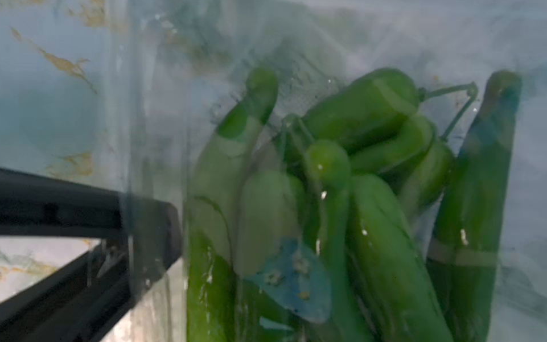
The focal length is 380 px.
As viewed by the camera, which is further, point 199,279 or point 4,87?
point 4,87

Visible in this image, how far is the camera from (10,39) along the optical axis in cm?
14.2

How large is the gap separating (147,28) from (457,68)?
117 millimetres

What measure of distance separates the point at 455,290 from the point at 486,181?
0.03 metres

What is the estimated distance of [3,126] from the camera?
5.55 inches

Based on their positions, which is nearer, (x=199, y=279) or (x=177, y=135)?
(x=199, y=279)

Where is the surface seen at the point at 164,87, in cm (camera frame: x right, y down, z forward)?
(-4.2, -2.9, 14.7)

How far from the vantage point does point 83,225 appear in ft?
0.26

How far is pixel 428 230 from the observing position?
0.14 metres

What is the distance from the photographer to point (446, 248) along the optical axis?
0.409 ft

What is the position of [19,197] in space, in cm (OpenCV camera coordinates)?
(-4.7, 0.5, 6.6)

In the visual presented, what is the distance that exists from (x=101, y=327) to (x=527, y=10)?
0.579 feet

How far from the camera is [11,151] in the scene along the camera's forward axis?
0.14 metres

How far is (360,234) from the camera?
0.11 metres

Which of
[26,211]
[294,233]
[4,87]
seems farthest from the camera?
[4,87]

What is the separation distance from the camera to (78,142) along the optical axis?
0.14 metres

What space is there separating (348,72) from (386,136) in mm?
38

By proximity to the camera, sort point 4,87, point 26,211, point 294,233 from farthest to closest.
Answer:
1. point 4,87
2. point 294,233
3. point 26,211

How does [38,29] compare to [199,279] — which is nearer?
[199,279]

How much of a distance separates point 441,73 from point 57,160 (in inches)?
5.88

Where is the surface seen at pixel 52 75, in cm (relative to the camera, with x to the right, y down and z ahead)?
(-8.5, -3.3, 14.3)

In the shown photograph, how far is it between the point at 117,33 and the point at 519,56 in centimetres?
15.0

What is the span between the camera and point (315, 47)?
0.15 meters
